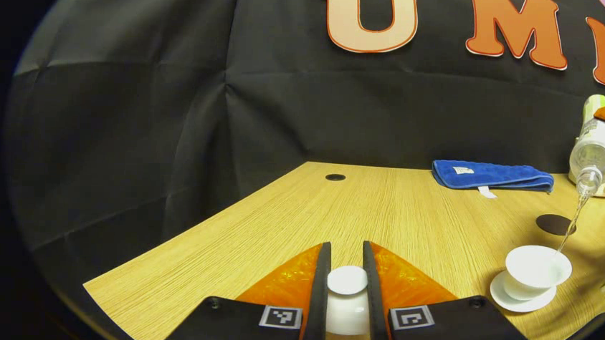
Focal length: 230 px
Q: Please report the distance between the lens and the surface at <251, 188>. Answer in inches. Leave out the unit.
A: 32.2
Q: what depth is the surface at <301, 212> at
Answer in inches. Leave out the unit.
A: 16.4
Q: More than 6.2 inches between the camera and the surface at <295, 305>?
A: no
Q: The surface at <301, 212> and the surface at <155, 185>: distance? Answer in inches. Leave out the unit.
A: 14.9
